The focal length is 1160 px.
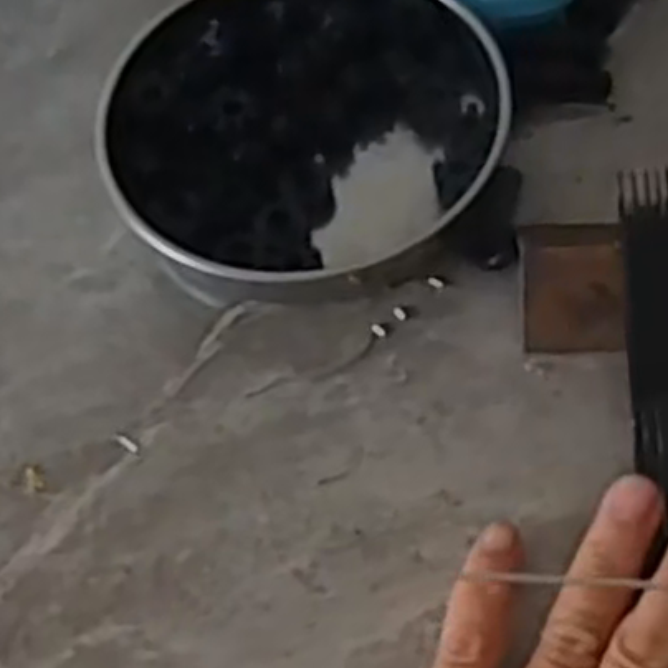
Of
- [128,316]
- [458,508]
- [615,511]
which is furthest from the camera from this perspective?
[128,316]

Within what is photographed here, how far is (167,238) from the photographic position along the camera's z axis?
384mm

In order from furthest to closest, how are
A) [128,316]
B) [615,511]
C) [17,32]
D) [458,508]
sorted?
1. [17,32]
2. [128,316]
3. [458,508]
4. [615,511]

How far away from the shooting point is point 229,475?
1.193ft

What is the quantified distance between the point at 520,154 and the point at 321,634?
0.185 m

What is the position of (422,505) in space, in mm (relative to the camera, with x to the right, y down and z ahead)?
(27, 51, 351)

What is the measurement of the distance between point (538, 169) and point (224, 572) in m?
0.179

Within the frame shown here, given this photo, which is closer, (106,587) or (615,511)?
(615,511)

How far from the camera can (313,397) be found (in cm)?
37.3

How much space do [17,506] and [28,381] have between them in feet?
0.144

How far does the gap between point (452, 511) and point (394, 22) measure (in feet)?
0.599

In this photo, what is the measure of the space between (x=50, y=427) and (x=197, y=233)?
0.254 ft

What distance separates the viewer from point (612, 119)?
41.5 centimetres

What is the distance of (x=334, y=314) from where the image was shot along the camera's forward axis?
38.7 cm

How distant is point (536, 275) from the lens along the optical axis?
36.3cm

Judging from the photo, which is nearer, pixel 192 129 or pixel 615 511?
pixel 615 511

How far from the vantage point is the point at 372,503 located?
0.353 meters

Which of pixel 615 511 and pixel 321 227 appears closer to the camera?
pixel 615 511

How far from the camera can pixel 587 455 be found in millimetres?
359

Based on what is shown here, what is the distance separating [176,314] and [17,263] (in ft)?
0.209

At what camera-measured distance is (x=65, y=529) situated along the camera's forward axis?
14.23 inches

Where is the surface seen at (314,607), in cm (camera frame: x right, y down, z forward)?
(-0.5, 7.8, 33.9)

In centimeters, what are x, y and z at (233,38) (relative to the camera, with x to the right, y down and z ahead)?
(-3.7, -10.7, 41.9)
